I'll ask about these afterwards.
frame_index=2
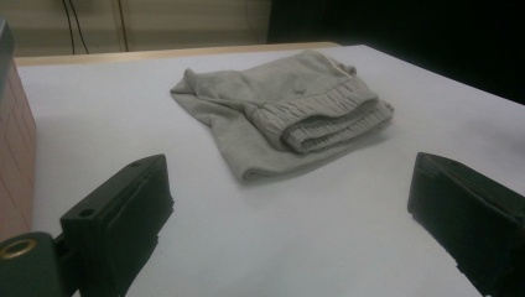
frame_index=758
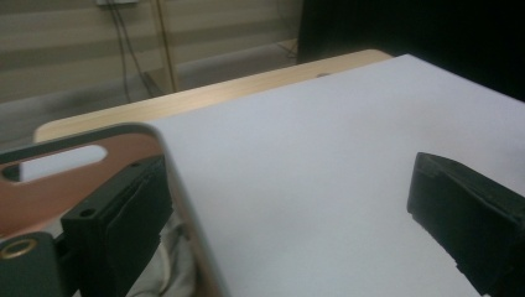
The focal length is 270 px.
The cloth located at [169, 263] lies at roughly 19.4cm from the camera.
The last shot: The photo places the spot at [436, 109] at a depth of 48.8cm.
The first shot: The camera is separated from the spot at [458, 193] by 7.3cm.
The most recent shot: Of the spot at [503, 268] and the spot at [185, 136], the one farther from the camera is the spot at [185, 136].
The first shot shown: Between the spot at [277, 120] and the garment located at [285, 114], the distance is 1.2cm.
